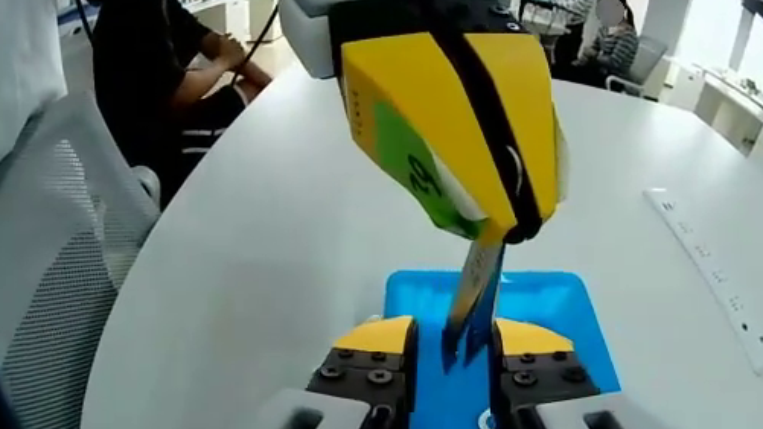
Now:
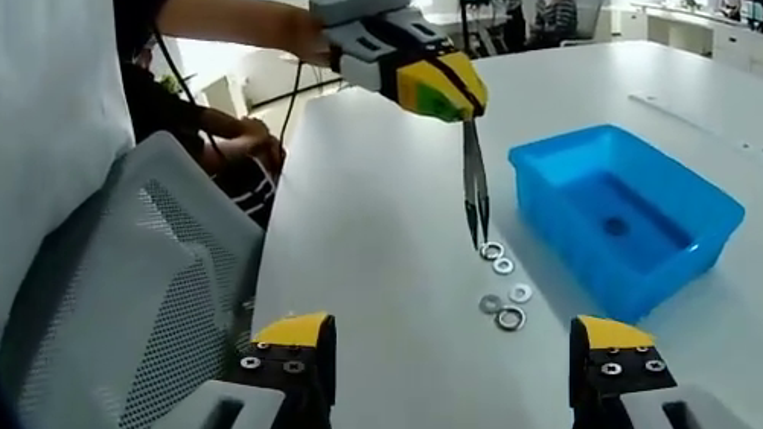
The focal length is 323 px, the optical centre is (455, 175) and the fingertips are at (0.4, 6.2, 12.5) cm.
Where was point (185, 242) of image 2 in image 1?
[84, 208]
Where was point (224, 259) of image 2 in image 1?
[117, 232]
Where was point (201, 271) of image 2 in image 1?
[91, 243]
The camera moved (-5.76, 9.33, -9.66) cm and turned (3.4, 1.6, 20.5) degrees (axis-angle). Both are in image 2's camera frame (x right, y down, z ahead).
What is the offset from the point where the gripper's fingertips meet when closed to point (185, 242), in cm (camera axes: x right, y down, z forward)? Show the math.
Same point in image 1: (84, 208)
Lens distortion: too large to triangulate
Estimated depth: about 20.5 cm
Right of the camera: about -23.9 cm
Down from the camera: about 5.9 cm
From the fingertips = (right, down, depth) - fingertips = (-23.9, 5.9, 20.5) - (0.4, 6.2, 12.5) = (-24.3, -0.3, 8.0) cm
Between the fingers? no
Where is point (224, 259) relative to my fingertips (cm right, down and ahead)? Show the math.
Same point in image 1: (117, 232)
Lens distortion: too large to triangulate
Estimated depth: about 24.1 cm
Right of the camera: about -21.9 cm
Down from the camera: about 8.0 cm
From the fingertips = (right, down, depth) - fingertips = (-21.9, 8.0, 24.1) - (0.4, 6.2, 12.5) = (-22.3, 1.8, 11.6) cm
Between the fingers? no
